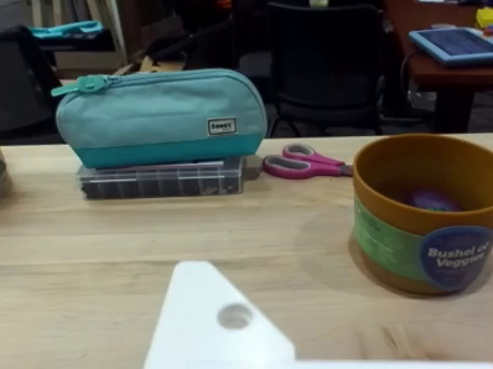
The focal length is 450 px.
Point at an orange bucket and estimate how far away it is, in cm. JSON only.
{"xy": [425, 247], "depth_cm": 35.6}
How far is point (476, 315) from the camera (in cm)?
37.9
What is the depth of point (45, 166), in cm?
59.3
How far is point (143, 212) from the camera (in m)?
0.506
